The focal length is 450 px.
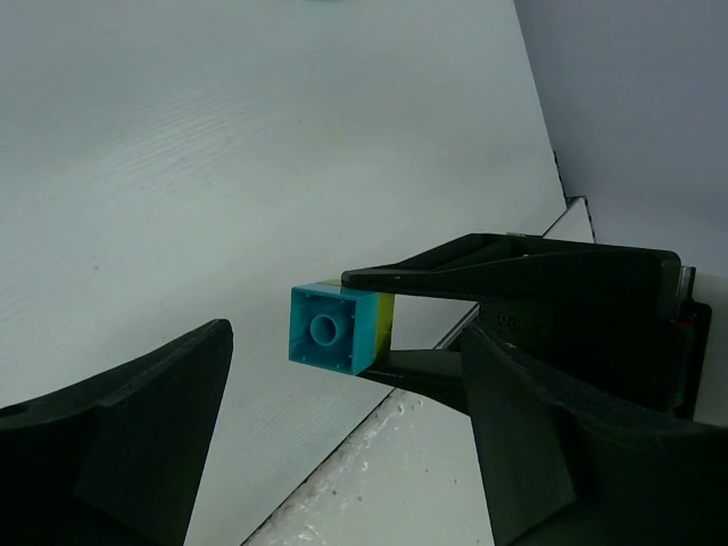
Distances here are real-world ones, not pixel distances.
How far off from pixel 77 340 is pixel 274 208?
178 mm

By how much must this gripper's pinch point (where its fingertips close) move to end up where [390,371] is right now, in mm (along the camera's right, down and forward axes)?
(19, 22, 40)

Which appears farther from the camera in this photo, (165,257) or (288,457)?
(288,457)

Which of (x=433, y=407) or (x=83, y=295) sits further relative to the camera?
(x=433, y=407)

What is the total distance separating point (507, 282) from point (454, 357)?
0.057 metres

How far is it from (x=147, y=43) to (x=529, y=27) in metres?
0.540

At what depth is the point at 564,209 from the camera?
690mm

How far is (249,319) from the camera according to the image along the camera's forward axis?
37.5 centimetres

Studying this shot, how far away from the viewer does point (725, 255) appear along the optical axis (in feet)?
2.055

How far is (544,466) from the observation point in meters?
0.082

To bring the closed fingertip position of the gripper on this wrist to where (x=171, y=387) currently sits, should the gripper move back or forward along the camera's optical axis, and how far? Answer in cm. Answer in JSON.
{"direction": "back", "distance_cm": 4.7}

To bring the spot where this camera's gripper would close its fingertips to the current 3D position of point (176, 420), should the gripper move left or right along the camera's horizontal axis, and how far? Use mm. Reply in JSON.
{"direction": "left", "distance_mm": 38}

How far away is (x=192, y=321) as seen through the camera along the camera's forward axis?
0.346m

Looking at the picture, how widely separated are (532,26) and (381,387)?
54.5cm

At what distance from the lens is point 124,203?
31.1cm

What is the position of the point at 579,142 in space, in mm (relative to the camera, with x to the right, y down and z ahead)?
(337, -210, 675)

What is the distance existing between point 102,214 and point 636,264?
313mm

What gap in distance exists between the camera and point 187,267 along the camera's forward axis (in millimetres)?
340

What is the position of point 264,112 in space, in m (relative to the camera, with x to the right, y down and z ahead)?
(-0.080, -0.141, 0.372)

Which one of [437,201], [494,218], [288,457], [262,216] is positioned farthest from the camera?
[494,218]

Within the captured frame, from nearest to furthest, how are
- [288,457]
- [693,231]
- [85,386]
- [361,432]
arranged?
[85,386] < [288,457] < [361,432] < [693,231]

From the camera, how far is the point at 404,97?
46.8 centimetres

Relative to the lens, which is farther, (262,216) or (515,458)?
(262,216)

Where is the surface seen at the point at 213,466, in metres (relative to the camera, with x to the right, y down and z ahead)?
(-0.120, 0.154, 0.363)

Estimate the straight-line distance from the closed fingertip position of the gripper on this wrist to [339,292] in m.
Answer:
0.031

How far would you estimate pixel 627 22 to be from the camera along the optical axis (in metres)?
0.550

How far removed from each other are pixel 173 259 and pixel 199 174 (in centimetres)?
6.9
